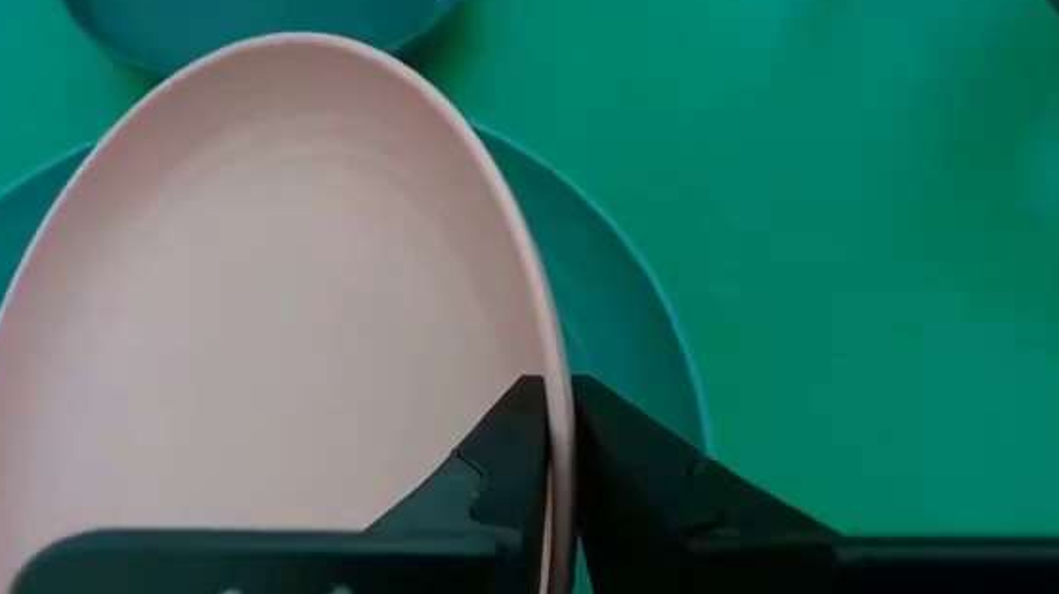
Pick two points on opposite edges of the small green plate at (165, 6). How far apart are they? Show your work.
True span ≈ 16.1 cm
Edges: (71, 16), (444, 16)
Span in pixels = 444 - 71 = 373 px
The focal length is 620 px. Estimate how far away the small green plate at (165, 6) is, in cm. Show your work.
Distance from the camera = focal length * true span / span in pixels = 620 * 16.1 / 373 = 26.8 cm
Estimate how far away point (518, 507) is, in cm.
6.2
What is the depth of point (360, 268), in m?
0.150
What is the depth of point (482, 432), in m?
0.081
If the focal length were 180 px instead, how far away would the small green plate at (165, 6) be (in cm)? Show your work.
Distance from the camera = focal length * true span / span in pixels = 180 * 16.1 / 373 = 7.8 cm
